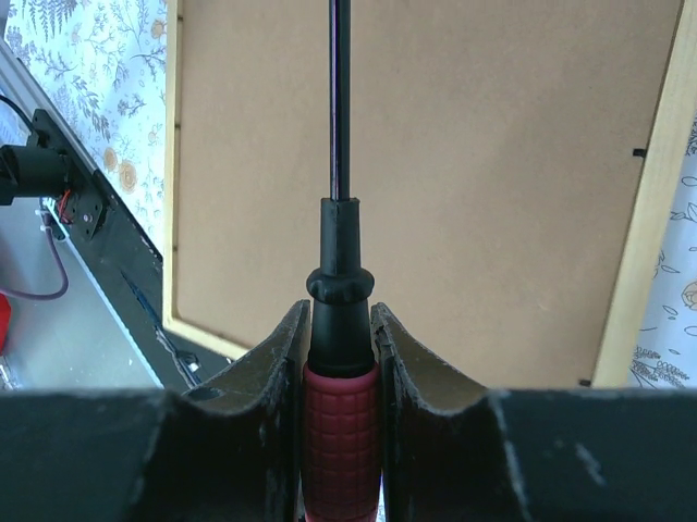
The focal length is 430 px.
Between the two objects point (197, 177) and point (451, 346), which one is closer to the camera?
point (451, 346)

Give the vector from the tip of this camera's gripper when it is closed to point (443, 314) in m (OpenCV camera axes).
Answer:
(0.069, 0.019, 0.145)

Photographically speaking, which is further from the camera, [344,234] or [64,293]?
[64,293]

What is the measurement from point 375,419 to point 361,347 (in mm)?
19

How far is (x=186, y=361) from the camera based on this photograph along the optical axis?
46.7 cm

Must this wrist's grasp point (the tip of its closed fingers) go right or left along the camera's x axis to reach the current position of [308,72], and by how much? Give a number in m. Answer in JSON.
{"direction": "left", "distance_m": 0.027}

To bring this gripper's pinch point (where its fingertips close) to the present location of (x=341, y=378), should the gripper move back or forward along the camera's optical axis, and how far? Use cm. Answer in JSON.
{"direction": "back", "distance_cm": 4.4}

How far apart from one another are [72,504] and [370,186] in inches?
11.60

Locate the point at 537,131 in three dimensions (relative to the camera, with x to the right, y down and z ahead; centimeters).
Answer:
(11.1, -7.7, 24.8)

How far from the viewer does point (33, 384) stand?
0.698m

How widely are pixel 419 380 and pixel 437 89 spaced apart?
0.788 feet

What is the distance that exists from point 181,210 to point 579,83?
360 mm

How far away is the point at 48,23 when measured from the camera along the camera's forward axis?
542 millimetres

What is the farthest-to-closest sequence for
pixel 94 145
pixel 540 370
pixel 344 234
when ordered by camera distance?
pixel 94 145
pixel 540 370
pixel 344 234

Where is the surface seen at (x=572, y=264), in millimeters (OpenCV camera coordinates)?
(132, 1, 247)

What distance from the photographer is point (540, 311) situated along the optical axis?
26.0 centimetres

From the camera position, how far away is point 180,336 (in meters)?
0.467

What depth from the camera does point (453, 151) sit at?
27.6cm

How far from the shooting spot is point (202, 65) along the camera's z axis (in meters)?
0.391

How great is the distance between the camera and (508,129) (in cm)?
25.6

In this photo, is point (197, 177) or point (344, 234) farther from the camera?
point (197, 177)

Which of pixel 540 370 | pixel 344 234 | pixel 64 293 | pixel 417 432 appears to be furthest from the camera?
pixel 64 293

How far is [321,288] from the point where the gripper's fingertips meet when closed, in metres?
0.045

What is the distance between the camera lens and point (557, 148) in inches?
9.59

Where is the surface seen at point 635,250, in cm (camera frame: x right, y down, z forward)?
(15.7, -0.7, 22.9)

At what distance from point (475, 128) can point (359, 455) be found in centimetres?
22.2

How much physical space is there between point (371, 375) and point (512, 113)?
209 millimetres
